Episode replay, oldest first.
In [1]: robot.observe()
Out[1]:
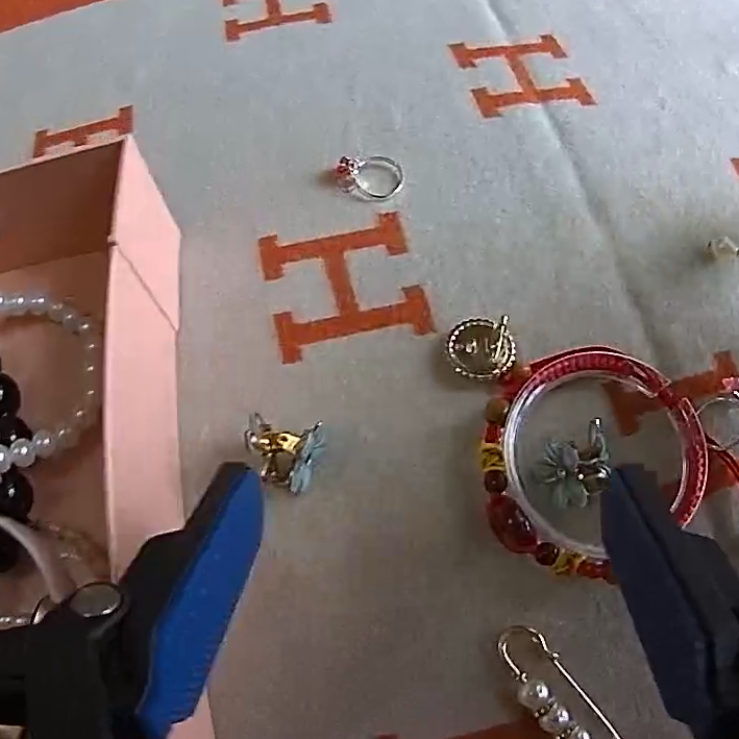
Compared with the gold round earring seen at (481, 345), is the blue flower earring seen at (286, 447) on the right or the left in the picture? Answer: left
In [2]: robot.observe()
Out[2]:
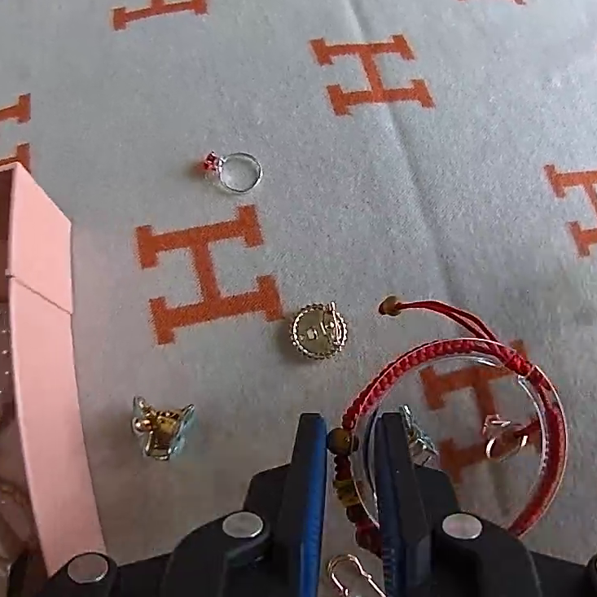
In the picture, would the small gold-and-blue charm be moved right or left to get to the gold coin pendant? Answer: right
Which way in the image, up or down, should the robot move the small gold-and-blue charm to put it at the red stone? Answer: up
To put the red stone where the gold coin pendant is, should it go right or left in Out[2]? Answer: right
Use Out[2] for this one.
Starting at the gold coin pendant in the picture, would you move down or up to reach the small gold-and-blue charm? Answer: down
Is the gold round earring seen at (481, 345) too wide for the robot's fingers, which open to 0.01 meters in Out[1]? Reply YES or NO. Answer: YES.
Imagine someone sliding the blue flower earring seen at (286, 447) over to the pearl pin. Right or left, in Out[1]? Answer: right
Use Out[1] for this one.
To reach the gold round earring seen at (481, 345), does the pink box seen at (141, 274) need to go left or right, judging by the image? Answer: right
